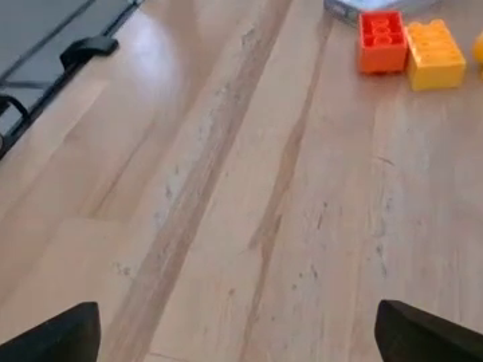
How far does the arm still need to advance before the fingertips are even with the yellow brick @ [436, 62]? (in meters) Round it. Answer: Approx. 0.24 metres.
From the wrist camera, does the yellow brick @ [436, 62] show up left or right of the gripper? Answer: Pretty sure it's right.
Suppose you drive the end effector forward by 0.6 metres. Would you still come up short of the orange brick @ [383, 44]? Reply YES or NO. Answer: NO
how far sideways is the orange brick @ [383, 44] from the tool tip
(in meters) Round it. Answer: Probably 0.13 metres right.
In the wrist camera's image, what's the vertical gap between the yellow brick @ [436, 62] and the gripper's pointing direction? (in meters) Round it. Answer: That's 0.07 metres up, gripper frame.
